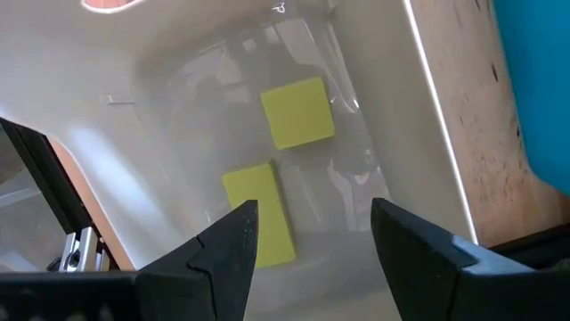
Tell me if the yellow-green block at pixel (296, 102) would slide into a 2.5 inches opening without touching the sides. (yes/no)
Yes
